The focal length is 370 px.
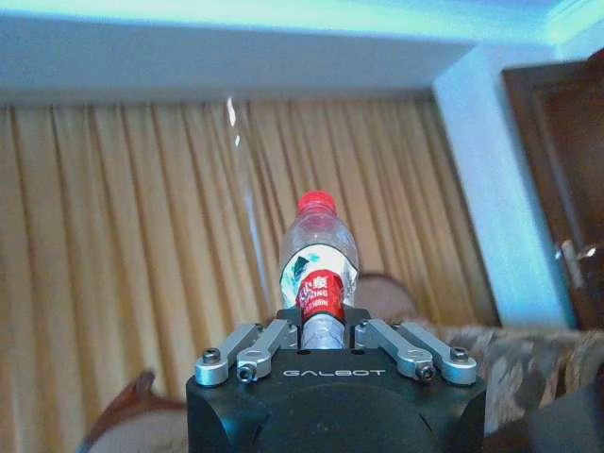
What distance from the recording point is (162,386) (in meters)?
1.762

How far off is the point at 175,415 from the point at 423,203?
6.539 ft

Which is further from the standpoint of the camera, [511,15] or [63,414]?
[511,15]

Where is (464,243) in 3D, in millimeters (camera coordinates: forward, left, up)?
(2554, -1110, -86)

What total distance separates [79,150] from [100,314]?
0.832m

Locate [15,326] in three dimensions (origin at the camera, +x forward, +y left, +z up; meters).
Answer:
(1.610, 1.260, -0.414)

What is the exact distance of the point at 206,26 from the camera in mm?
1470

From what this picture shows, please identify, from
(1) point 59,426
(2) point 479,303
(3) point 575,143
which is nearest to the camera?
(1) point 59,426

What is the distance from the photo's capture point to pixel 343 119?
8.174 ft

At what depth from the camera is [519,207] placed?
1948 millimetres

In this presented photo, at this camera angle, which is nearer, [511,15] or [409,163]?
[511,15]

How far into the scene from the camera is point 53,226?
5.724 ft

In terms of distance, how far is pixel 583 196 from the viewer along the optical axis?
185.4 centimetres

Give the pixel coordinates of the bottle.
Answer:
(319, 273)

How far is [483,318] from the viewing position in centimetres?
250.1

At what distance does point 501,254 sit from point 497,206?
0.272 meters

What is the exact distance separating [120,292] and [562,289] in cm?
216.8

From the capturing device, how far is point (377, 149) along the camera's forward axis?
8.346 ft
